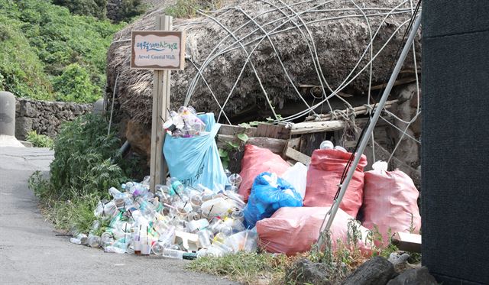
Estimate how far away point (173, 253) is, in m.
13.031
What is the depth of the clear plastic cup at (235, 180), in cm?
1596.9
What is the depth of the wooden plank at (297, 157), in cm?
1687.5
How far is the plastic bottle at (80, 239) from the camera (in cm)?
1425.0
